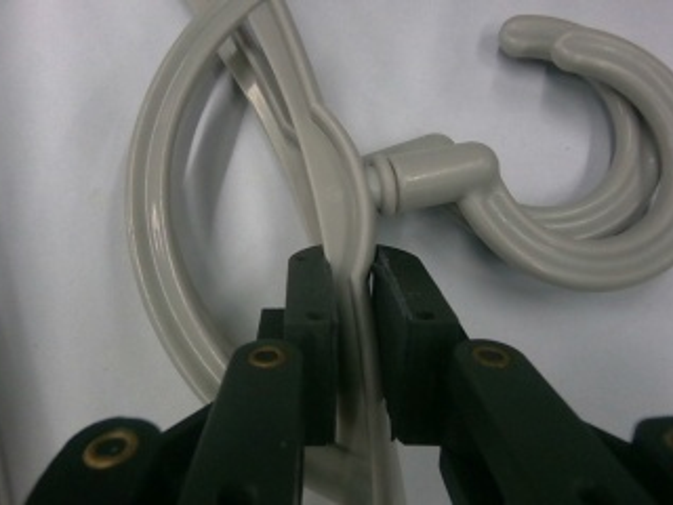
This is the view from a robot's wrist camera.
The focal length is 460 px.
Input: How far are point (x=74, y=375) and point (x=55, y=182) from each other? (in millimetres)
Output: 53 mm
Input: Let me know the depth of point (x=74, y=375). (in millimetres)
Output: Roughly 110 mm from the viewpoint.
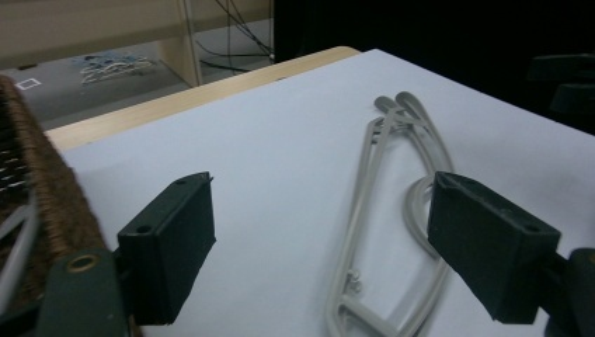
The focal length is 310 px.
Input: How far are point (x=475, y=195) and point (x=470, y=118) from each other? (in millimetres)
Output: 483 mm
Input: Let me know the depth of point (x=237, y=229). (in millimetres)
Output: Roughly 308 mm from the viewpoint.
